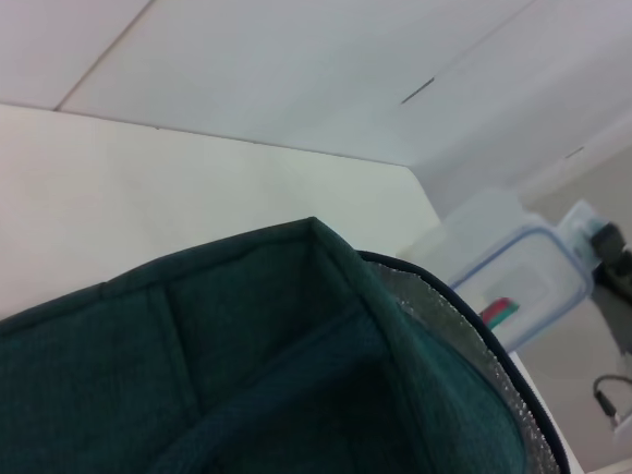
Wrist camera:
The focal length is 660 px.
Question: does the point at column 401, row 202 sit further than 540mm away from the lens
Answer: yes

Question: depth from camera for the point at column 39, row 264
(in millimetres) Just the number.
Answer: 404

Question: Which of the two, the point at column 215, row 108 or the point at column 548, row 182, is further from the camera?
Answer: point at column 548, row 182

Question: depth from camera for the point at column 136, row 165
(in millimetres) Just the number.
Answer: 519

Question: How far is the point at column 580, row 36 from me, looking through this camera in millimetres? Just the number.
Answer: 776

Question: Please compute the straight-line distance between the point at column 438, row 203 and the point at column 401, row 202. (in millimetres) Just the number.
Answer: 367

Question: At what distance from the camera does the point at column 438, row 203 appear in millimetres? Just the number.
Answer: 1232

